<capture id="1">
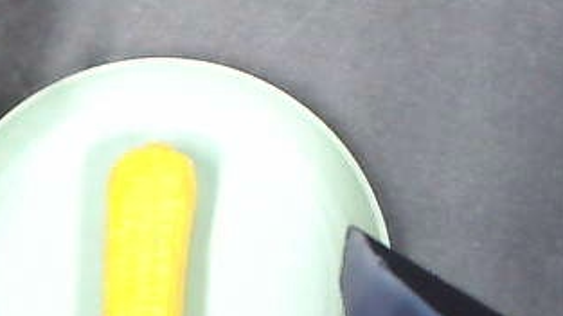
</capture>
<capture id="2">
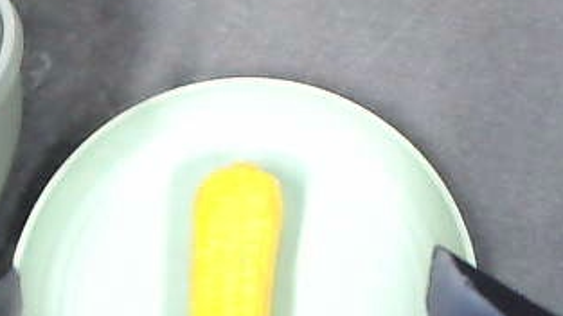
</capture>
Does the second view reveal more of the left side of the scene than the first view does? yes
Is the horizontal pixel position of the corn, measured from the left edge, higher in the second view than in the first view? yes
